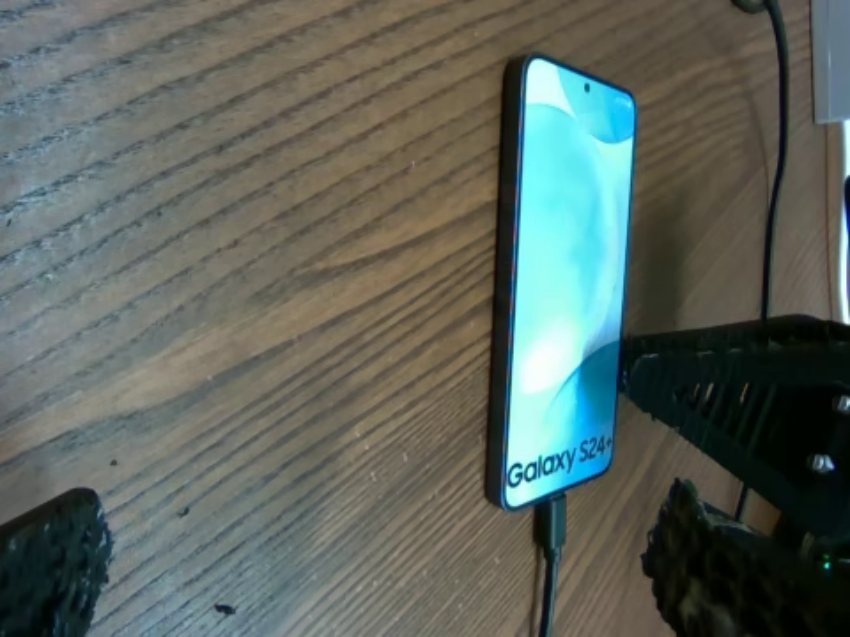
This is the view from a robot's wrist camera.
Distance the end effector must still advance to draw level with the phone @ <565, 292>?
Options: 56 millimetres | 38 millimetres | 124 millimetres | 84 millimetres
124 millimetres
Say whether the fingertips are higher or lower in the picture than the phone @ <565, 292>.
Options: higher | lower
lower
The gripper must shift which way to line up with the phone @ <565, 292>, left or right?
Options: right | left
right
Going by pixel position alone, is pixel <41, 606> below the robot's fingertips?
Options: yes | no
yes
